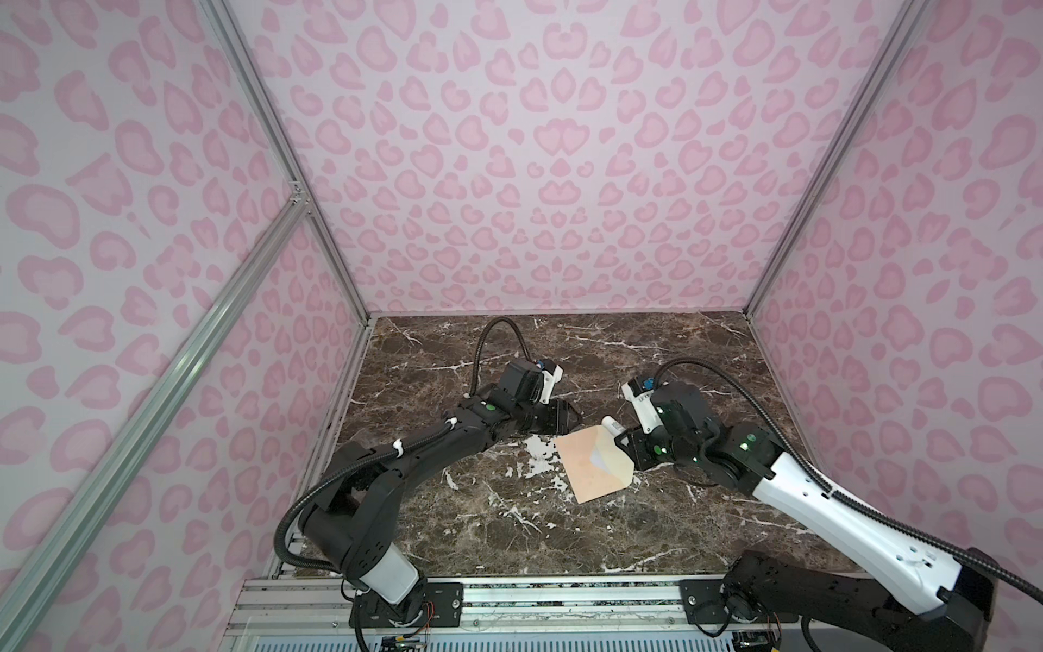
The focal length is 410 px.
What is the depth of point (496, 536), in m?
0.829
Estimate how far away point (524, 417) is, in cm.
72.3
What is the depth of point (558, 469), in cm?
92.0
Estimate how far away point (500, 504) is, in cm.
87.0
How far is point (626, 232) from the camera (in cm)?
107.1
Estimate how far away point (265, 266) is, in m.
0.791
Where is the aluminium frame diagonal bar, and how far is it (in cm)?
(282, 227), 85.4 cm
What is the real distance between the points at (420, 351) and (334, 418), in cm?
27.6
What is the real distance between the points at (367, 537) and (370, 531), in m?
0.007
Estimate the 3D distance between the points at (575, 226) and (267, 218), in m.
0.698
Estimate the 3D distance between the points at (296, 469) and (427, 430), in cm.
59.4
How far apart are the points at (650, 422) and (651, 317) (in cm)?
60.8
